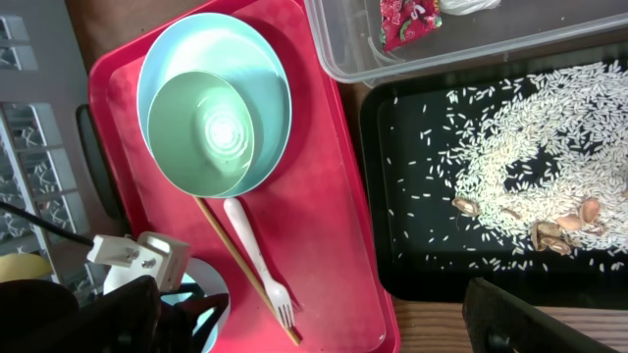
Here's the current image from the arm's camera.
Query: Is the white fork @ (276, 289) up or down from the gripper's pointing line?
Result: down
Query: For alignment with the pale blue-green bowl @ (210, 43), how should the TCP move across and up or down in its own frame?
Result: 10.5 cm left, 6.0 cm up
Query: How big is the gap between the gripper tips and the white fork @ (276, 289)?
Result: 28.2 cm
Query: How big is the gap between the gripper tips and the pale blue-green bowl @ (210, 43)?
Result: 30.5 cm
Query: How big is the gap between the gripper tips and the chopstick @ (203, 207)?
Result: 30.1 cm
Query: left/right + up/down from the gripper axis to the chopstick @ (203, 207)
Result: 12.6 cm left, 11.5 cm down
